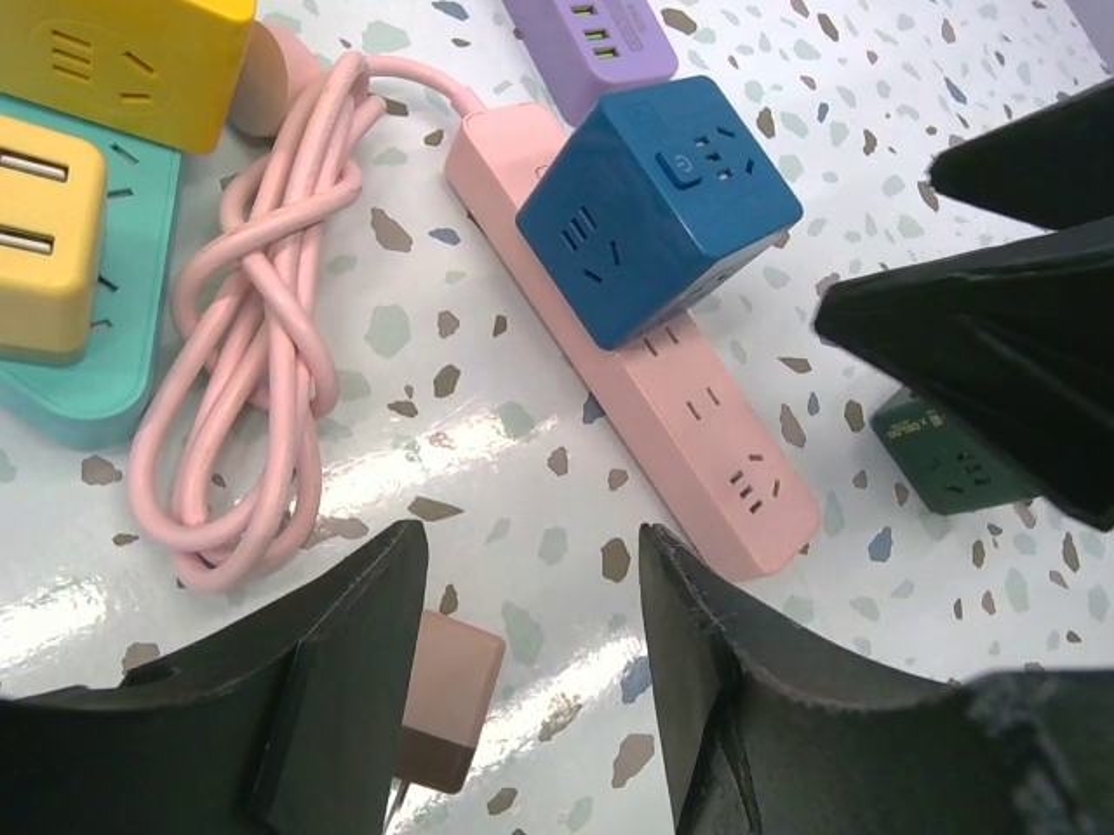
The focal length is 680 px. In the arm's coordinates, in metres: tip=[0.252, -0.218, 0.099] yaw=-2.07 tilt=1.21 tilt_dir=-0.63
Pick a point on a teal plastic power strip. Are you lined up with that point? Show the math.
Teal plastic power strip: pixel (87, 404)
Where the gripper would land if it went straight down: (449, 580)
Gap right in the image ≈ -0.104 m
Gap up in the image ≈ 0.037 m
Image right, in the arm's axes = (cos(yaw), sin(yaw)) = (cos(-2.07), sin(-2.07)) = (-0.479, -0.878)
Image up, in the arm's axes = (-sin(yaw), cos(yaw)) = (0.878, -0.479)
Move = gap right · image right + gap up · image up = -0.104 · (-0.479, -0.878) + 0.037 · (0.878, -0.479) = (0.082, 0.074) m
Target = tip + move = (0.252, -0.218) + (0.082, 0.074) = (0.334, -0.144) m
Distance to move = √(0.082² + 0.074²) = 0.110 m
Lined up (within 0.02 m)? 0.110 ≥ 0.02, so no
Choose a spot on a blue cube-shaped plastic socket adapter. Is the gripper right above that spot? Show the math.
Blue cube-shaped plastic socket adapter: pixel (658, 199)
Where the gripper would land if it went straight down: (449, 580)
Gap right in the image ≈ 0.038 m
Gap up in the image ≈ 0.103 m
Image right, in the arm's axes = (cos(yaw), sin(yaw)) = (cos(-2.07), sin(-2.07)) = (-0.479, -0.878)
Image up, in the arm's axes = (-sin(yaw), cos(yaw)) = (0.878, -0.479)
Move = gap right · image right + gap up · image up = 0.038 · (-0.479, -0.878) + 0.103 · (0.878, -0.479) = (0.072, -0.083) m
Target = tip + move = (0.252, -0.218) + (0.072, -0.083) = (0.324, -0.301) m
Distance to move = √(0.072² + (-0.083)²) = 0.110 m
Lined up (within 0.02 m)? 0.110 ≥ 0.02, so no
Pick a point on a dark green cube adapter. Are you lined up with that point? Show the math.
Dark green cube adapter: pixel (958, 477)
Where the gripper would land if it went straight down: (449, 580)
Gap right in the image ≈ 0.215 m
Gap up in the image ≈ 0.050 m
Image right, in the arm's axes = (cos(yaw), sin(yaw)) = (cos(-2.07), sin(-2.07)) = (-0.479, -0.878)
Image up, in the arm's axes = (-sin(yaw), cos(yaw)) = (0.878, -0.479)
Move = gap right · image right + gap up · image up = 0.215 · (-0.479, -0.878) + 0.050 · (0.878, -0.479) = (-0.059, -0.213) m
Target = tip + move = (0.252, -0.218) + (-0.059, -0.213) = (0.193, -0.431) m
Distance to move = √((-0.059)² + (-0.213)²) = 0.221 m
Lined up (within 0.02 m)? 0.221 ≥ 0.02, so no
